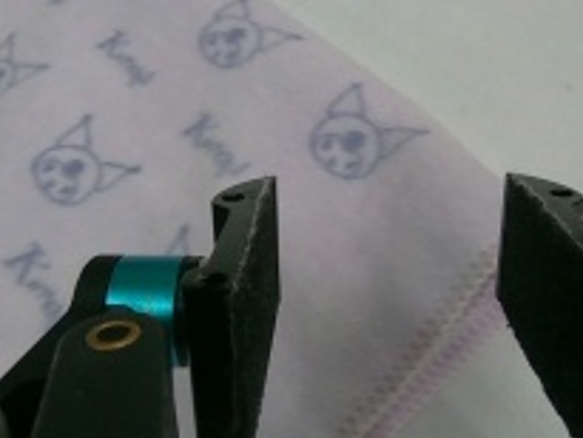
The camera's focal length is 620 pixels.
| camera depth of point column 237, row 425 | 0.08 metres |
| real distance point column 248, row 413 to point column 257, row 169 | 0.09 metres |
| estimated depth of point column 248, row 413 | 0.08 metres |
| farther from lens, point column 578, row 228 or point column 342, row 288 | point column 342, row 288 |
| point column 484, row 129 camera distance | 0.17 metres |
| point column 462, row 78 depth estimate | 0.18 metres |
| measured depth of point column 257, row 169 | 0.16 metres |
